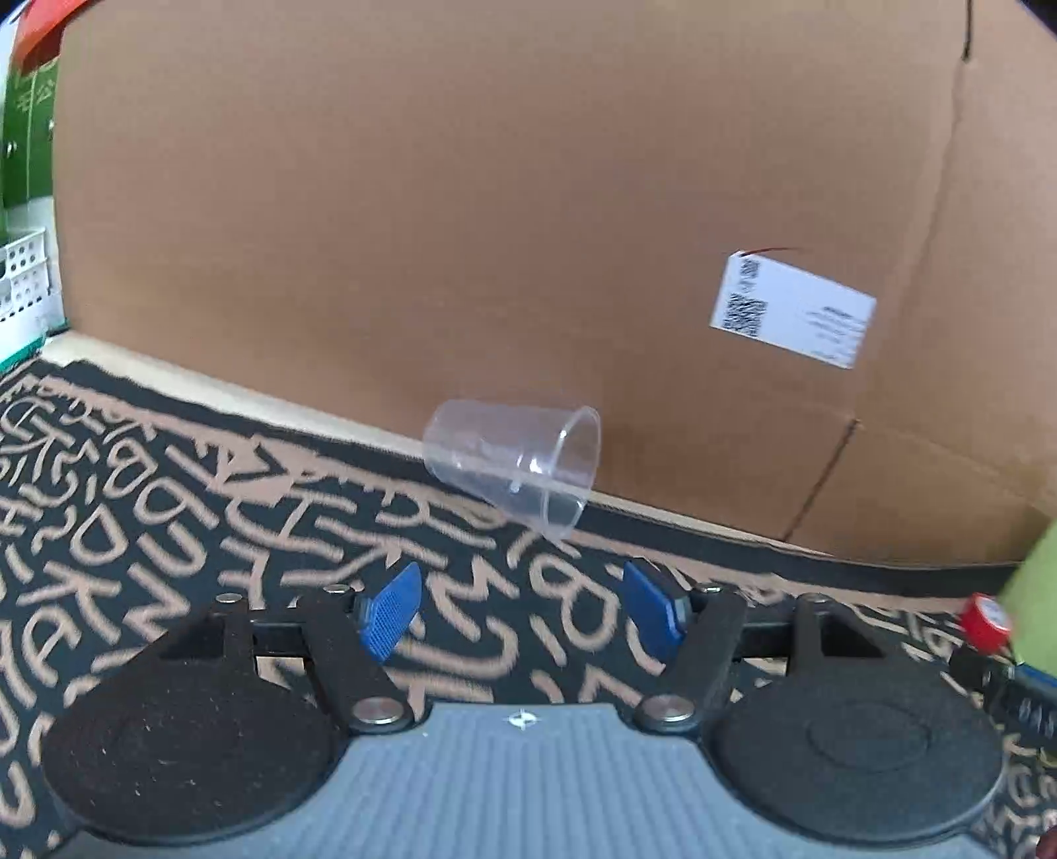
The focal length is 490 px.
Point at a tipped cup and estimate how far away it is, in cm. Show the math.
Position in the image: (520, 467)
Edges: (508, 514), (514, 405)
Size in pixels = sqrt((514 - 508)^2 + (514 - 405)^2) = 109 px
Physical size: about 5.4 cm
Depth = focal length * physical size / size in pixels = 490 * 5.4 / 109 = 24.3 cm
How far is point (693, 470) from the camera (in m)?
0.25
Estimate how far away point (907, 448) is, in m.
0.22
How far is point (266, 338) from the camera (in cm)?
25.5
